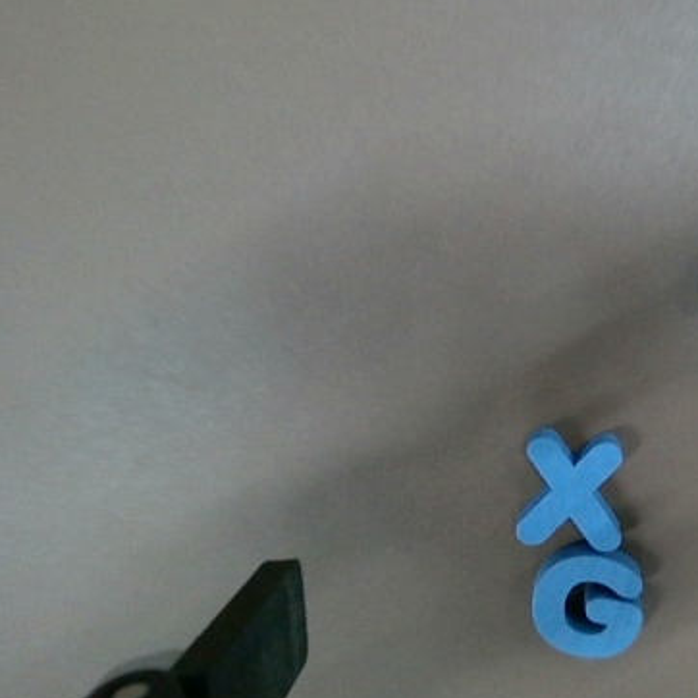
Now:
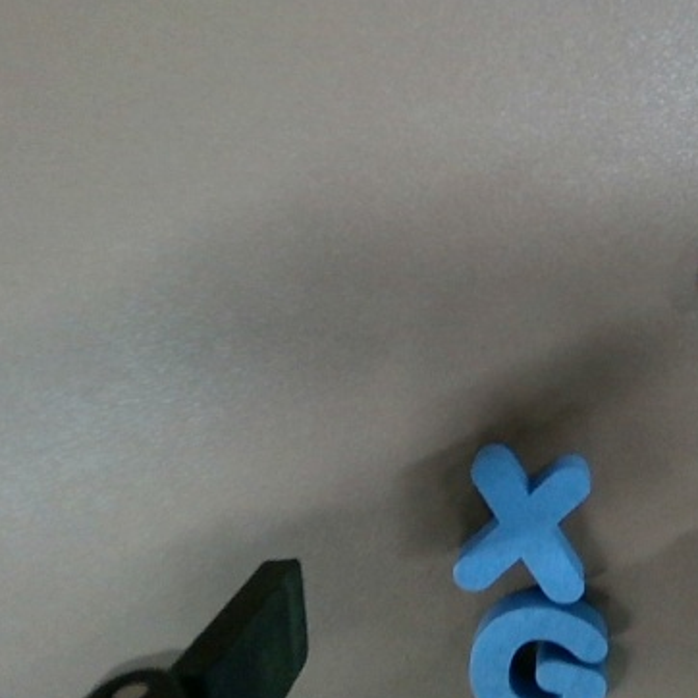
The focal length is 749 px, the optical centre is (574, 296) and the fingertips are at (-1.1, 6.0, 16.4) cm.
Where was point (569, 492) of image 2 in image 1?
[606, 463]
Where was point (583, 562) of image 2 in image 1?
[619, 518]
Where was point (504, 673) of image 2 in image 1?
[560, 610]
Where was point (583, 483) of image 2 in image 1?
[616, 455]
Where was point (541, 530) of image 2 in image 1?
[585, 494]
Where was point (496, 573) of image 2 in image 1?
[550, 530]
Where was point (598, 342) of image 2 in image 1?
[619, 339]
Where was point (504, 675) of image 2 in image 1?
[560, 612]
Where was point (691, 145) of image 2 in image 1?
[686, 169]
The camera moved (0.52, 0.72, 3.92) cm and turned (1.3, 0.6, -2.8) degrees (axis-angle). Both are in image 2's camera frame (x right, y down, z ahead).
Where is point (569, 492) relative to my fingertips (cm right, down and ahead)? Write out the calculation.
Match in image 1: (606, 463)
Lens distortion: small
Without the rotation = (606, 463) rotated by (-1.3, -0.6, 2.8) degrees = (590, 482)
Disparity in x = 590 - 569 = 21 px
Pixels from centre = 590 - 574 = 16 px
Depth = (focal length * move right - pixels from centre * move ahead) / disparity = (749 * 0.52 - 16 * 3.92) / 21 = (389.48 - 62.72) / 21 = 326.76 / 21 = 15.6 cm
Right of the camera = (x - centre x) * depth / focal length = (569 - 574) * 15.6 / 749 = -0.1 cm
Down from the camera = (y - centre y) * depth / focal length = (492 - 296) * 15.6 / 749 = 4.1 cm
From the fingertips = (right, down, depth) - fingertips = (-0.1, 4.1, 15.6) - (-1.1, 6.0, 16.4) = (1.0, -1.9, -0.8) cm
Between the fingers? no
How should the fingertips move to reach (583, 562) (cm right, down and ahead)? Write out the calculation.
Match in image 1: (619, 518)
Lens distortion: small
Without the rotation = (619, 518) rotated by (-1.3, -0.6, 2.8) degrees = (600, 538)
Disparity in y = 538 - 562 = -24 px
Pixels from centre = 538 - 296 = 242 px
Depth = (focal length * move down - pixels from centre * move ahead) / disparity = (749 * 0.72 - 242 * 3.92) / (-24) = (539.28 - 948.64) / (-24) = -409.36 / (-24) = 17.1 cm
Right of the camera = (x - centre x) * depth / focal length = (583 - 574) * 17.1 / 749 = 0.2 cm
Down from the camera = (y - centre y) * depth / focal length = (562 - 296) * 17.1 / 749 = 6.1 cm
From the fingertips = (right, down, depth) - fingertips = (0.2, 6.1, 17.1) - (-1.1, 6.0, 16.4) = (1.3, 0.1, 0.7) cm
Between the fingers? maybe
